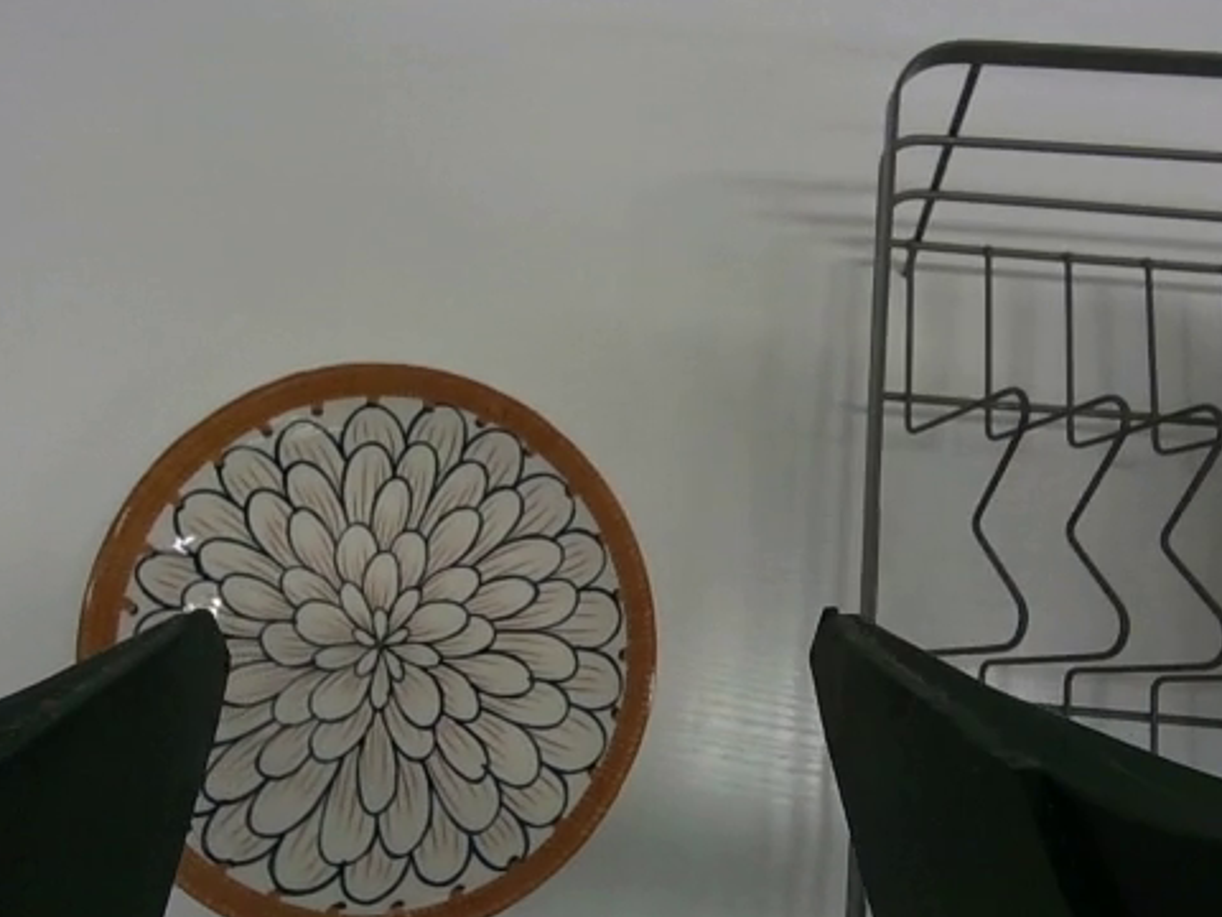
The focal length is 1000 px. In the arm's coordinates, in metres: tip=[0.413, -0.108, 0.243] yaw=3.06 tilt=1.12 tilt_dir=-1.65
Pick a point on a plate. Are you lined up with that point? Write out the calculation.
Plate: pixel (416, 569)
Spot straight below the gripper: (550, 714)
Offset right in the picture ≈ -0.051 m
Offset up in the picture ≈ 0.055 m
Picture right, in the arm's axes = (cos(yaw), sin(yaw)) = (cos(3.06), sin(3.06)) = (-0.997, 0.082)
Picture up, in the arm's axes = (-sin(yaw), cos(yaw)) = (-0.082, -0.997)
Move = offset right × picture right + offset up × picture up = -0.051 × (-0.997, 0.082) + 0.055 × (-0.082, -0.997) = (0.046, -0.059) m
Target = tip + move = (0.413, -0.108) + (0.046, -0.059) = (0.459, -0.167) m
Distance to move = √(0.046² + (-0.059)²) = 0.075 m
Lined up (within 0.02 m)? 0.075 ≥ 0.02, so no
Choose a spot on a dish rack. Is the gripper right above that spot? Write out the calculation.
Dish rack: pixel (1118, 238)
Spot straight below the gripper: (550, 714)
Offset right in the picture ≈ 0.234 m
Offset up in the picture ≈ 0.186 m
Picture right, in the arm's axes = (cos(yaw), sin(yaw)) = (cos(3.06), sin(3.06)) = (-0.997, 0.082)
Picture up, in the arm's axes = (-sin(yaw), cos(yaw)) = (-0.082, -0.997)
Move = offset right × picture right + offset up × picture up = 0.234 × (-0.997, 0.082) + 0.186 × (-0.082, -0.997) = (-0.249, -0.166) m
Target = tip + move = (0.413, -0.108) + (-0.249, -0.166) = (0.164, -0.274) m
Distance to move = √((-0.249)² + (-0.166)²) = 0.299 m
Lined up (within 0.02 m)? 0.299 ≥ 0.02, so no
